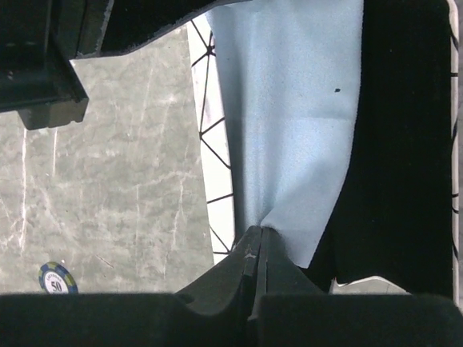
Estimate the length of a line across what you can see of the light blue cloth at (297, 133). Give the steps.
True size ≈ 5.3 cm
Edge pixels: (228, 133), (353, 133)
Size in pixels = 353 - 228 = 125 px
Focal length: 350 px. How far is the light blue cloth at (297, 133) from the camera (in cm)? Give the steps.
Distance = focal length * true size / size in pixels = 350 * 5.3 / 125 = 14.8 cm
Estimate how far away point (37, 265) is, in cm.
27.8
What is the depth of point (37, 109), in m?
0.060
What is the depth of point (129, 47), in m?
0.087
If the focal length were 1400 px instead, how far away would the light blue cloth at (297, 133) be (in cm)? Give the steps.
Distance = focal length * true size / size in pixels = 1400 * 5.3 / 125 = 59.4 cm
